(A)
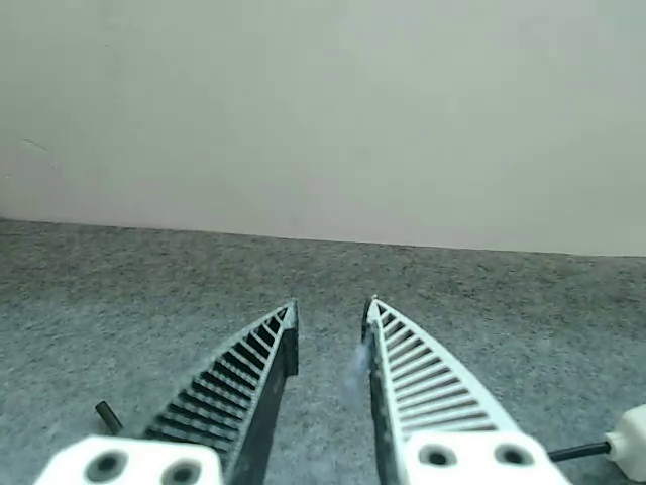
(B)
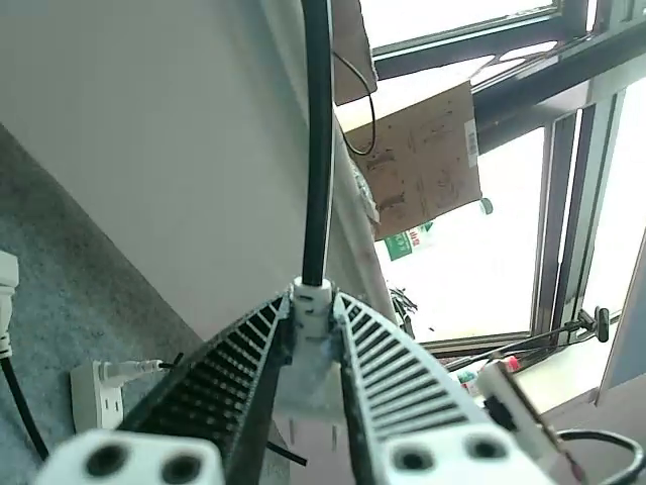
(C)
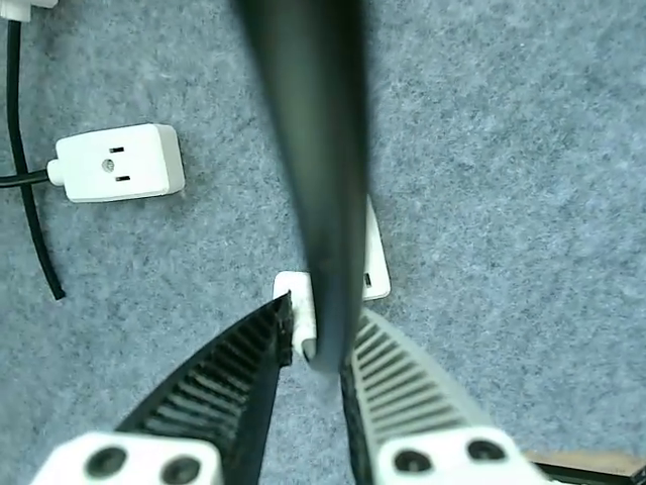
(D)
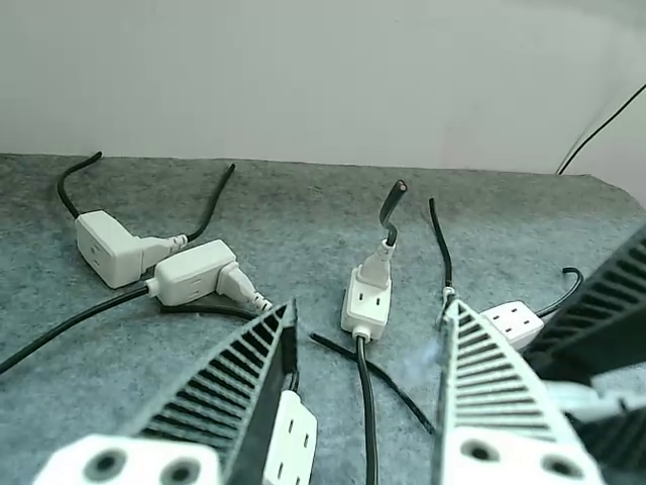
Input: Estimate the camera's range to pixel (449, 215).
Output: That's 46.8 cm.
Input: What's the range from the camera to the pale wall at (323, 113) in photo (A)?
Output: Depth: 34.2 cm.
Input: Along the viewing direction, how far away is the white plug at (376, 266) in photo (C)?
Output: I'd say 20.1 cm.
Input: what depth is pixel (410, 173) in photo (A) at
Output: Around 35.6 cm.
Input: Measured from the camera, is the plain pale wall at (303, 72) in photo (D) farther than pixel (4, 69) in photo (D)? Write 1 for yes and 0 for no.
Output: 1
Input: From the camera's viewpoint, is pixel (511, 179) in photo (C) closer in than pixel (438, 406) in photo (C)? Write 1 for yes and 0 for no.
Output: 0
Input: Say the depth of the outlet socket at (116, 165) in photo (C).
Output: It's roughly 18.8 cm from the lens.
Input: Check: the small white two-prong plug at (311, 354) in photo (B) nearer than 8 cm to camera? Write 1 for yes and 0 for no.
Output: 0
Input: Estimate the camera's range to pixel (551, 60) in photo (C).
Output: It's 18.1 cm away.
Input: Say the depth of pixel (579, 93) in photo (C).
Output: It's 18.4 cm away.
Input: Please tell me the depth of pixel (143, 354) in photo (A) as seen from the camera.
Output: About 27.0 cm.
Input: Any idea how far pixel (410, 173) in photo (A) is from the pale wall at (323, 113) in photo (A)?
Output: ~8.2 cm
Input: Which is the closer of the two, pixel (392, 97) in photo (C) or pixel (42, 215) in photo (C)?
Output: Pixel (392, 97) in photo (C) is nearer the lens.
